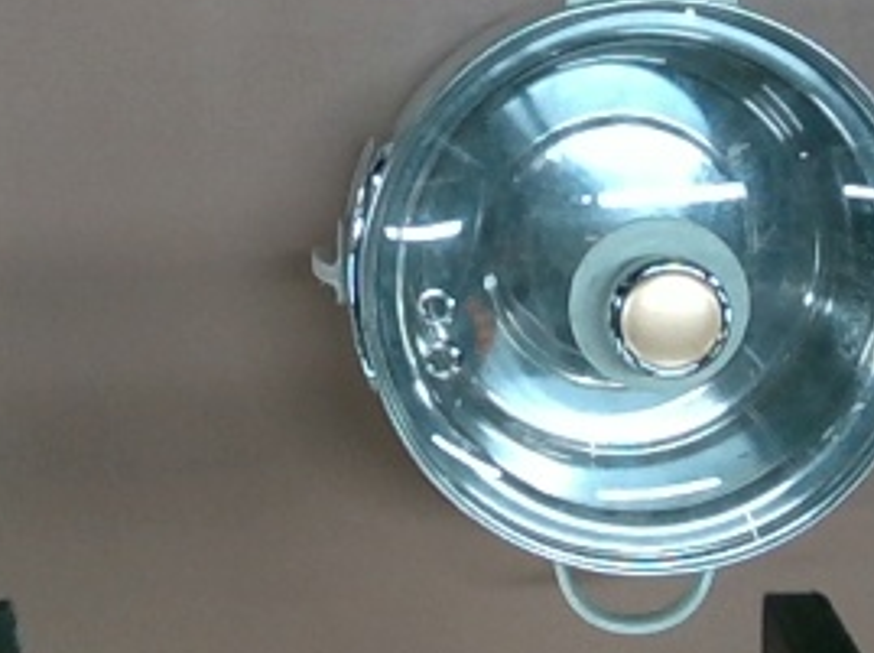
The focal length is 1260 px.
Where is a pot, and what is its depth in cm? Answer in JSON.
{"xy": [631, 268], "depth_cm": 47.4}
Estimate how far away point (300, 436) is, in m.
0.65
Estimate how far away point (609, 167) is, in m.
0.60
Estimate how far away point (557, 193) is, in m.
0.60
